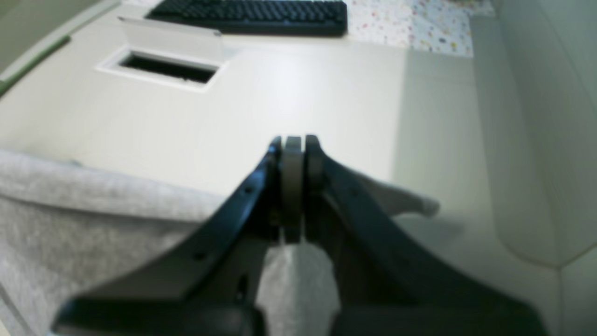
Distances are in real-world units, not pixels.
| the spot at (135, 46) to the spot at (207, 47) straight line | 6.8 inches |
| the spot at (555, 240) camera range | 10.9 inches |
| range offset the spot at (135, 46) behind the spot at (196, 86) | 2.9 inches |
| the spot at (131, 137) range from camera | 15.4 inches |
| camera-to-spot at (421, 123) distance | 15.3 inches |
